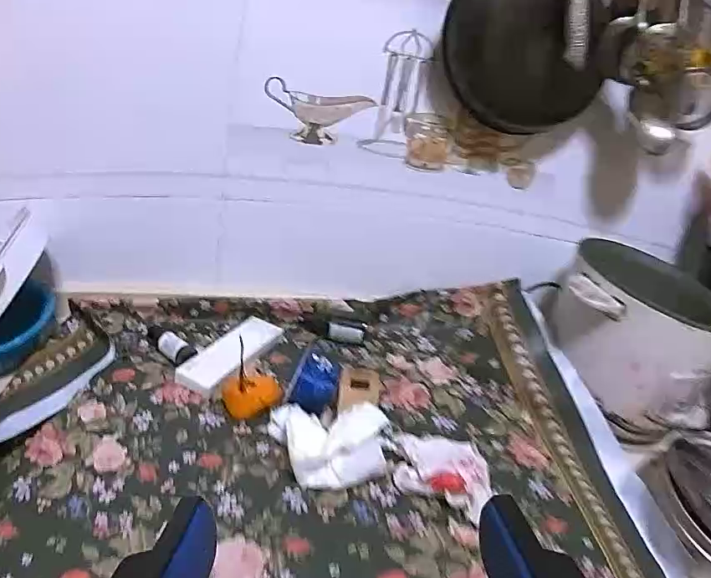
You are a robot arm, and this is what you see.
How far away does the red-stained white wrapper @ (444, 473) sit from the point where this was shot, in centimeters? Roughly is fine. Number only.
44
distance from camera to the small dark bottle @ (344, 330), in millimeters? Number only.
658
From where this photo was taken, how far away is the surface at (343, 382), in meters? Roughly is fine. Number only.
0.51
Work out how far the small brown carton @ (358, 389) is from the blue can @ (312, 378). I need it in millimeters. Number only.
48
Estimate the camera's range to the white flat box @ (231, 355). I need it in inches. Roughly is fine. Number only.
23
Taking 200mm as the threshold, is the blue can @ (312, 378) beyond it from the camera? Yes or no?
yes
